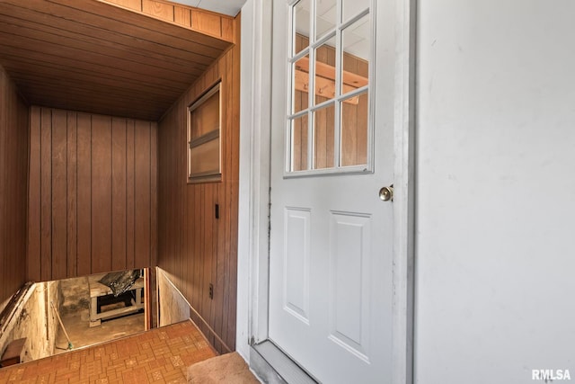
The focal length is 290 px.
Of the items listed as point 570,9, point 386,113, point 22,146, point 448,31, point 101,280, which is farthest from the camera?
point 101,280

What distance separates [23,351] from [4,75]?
2.56 metres

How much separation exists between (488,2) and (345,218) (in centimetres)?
74

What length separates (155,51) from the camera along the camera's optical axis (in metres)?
2.00

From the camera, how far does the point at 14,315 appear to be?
2.62 meters

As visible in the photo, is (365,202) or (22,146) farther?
(22,146)

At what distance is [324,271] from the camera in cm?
120

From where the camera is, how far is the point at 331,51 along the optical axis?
124 cm

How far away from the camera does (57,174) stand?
3.44m

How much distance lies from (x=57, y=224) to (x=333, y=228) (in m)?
3.71

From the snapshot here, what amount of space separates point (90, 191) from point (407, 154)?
13.0 feet

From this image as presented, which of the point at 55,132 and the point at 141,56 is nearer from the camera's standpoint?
the point at 141,56

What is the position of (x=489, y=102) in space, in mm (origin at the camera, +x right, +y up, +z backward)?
(475, 209, -685)

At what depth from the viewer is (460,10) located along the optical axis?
29.2 inches

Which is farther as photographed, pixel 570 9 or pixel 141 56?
pixel 141 56

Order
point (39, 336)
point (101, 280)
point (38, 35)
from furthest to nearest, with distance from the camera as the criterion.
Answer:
point (101, 280), point (39, 336), point (38, 35)

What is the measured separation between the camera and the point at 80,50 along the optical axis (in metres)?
1.97

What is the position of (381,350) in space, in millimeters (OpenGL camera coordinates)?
(305, -513, -944)

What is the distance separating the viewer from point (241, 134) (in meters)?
1.79

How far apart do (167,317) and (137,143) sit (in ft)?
7.67

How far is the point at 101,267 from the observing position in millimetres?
3668

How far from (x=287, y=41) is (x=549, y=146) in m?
1.22

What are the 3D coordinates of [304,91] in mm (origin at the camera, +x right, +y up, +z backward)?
(81, 489, -1412)
